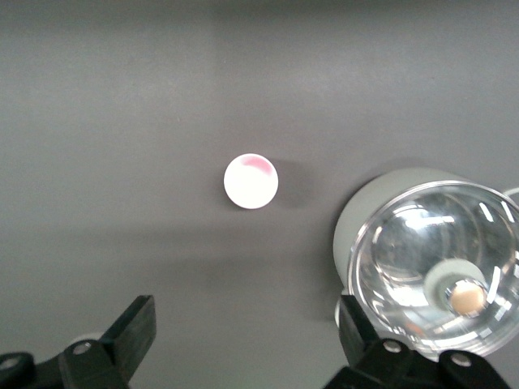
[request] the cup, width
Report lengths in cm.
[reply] Roughly 8.6 cm
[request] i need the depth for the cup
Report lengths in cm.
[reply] Roughly 50.5 cm
